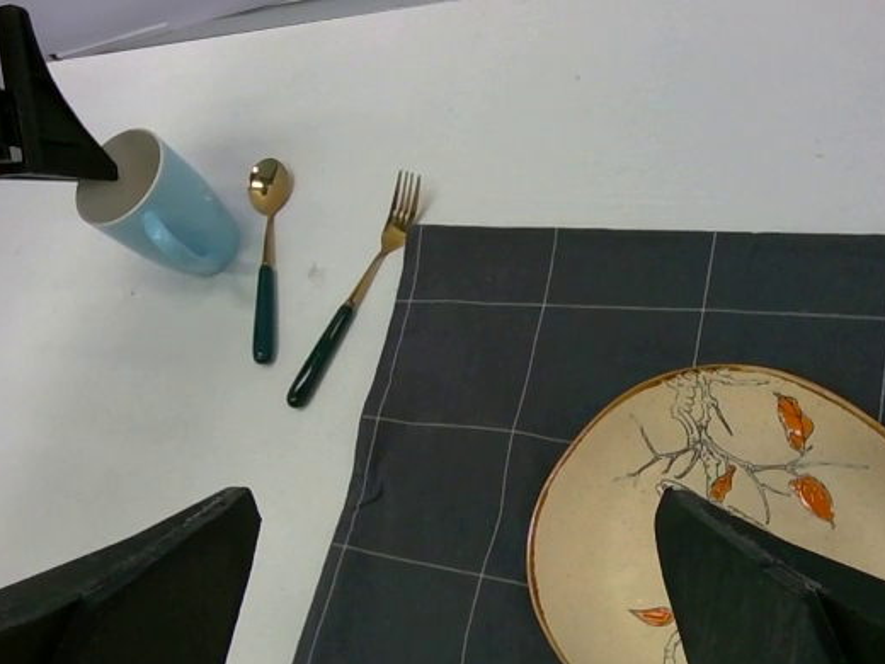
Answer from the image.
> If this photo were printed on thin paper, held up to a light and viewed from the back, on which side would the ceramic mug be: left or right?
right
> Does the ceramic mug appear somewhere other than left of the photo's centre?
no
